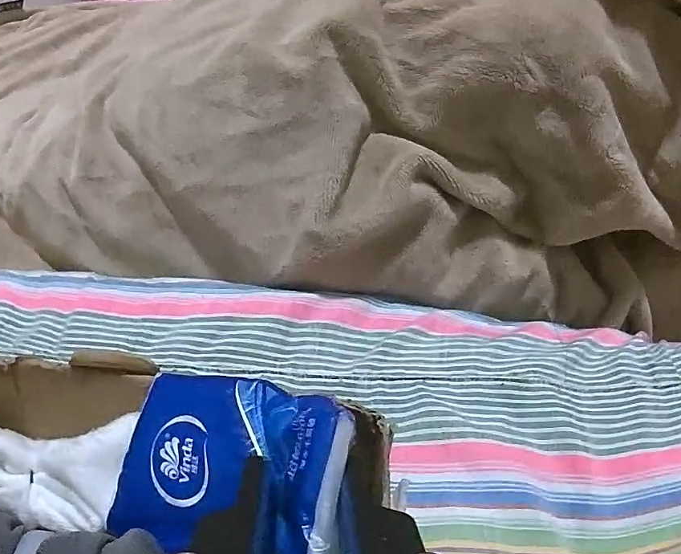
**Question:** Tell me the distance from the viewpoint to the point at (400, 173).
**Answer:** 247 mm

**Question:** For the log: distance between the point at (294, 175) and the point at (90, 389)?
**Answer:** 151 mm

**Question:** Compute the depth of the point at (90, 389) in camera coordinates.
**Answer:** 147 mm

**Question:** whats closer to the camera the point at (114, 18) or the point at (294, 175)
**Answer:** The point at (294, 175)

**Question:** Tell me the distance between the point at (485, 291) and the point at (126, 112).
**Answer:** 248 mm

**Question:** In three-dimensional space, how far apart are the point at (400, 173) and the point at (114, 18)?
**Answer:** 509 mm

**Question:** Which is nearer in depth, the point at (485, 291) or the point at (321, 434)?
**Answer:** The point at (321, 434)

